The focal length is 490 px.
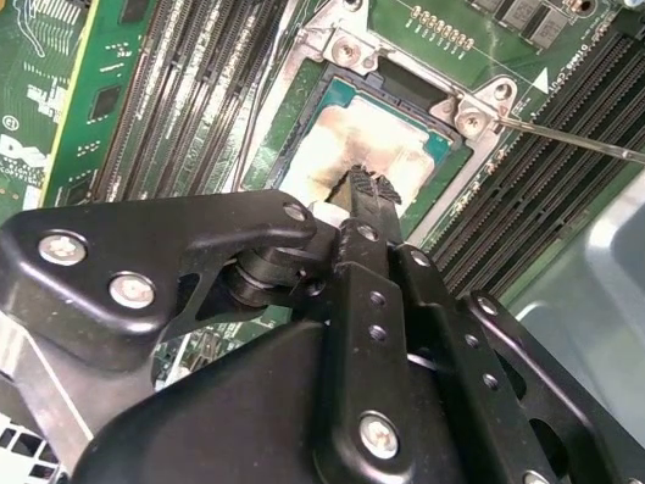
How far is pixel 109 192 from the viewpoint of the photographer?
17.1 cm

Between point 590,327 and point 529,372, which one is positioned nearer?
point 529,372

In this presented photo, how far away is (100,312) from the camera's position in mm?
64

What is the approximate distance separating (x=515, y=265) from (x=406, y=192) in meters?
0.060

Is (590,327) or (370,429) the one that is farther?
(590,327)

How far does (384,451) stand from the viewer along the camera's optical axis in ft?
0.199

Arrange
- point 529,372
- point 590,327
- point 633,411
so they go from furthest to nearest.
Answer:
point 590,327
point 633,411
point 529,372

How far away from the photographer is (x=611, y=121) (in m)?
0.157

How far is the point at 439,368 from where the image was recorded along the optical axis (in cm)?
9.0

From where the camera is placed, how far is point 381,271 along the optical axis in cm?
11.0

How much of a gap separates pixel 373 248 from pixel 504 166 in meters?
0.077

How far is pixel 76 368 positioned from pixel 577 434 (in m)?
0.090

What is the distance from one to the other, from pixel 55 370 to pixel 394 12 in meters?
0.127

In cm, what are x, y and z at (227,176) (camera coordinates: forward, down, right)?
(17.1, -2.3, -3.3)

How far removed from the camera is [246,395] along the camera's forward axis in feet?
0.215

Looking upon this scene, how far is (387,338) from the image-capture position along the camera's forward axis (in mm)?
82

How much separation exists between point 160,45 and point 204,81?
1.6 cm

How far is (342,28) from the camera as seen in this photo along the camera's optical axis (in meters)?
0.141

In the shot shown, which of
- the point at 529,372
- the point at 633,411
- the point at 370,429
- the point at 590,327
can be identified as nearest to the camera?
the point at 370,429

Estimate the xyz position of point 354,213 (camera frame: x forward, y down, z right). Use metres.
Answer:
(0.136, -0.008, 0.009)

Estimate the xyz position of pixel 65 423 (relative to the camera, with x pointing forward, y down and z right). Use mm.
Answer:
(62, 23, -33)

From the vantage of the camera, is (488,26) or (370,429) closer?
(370,429)
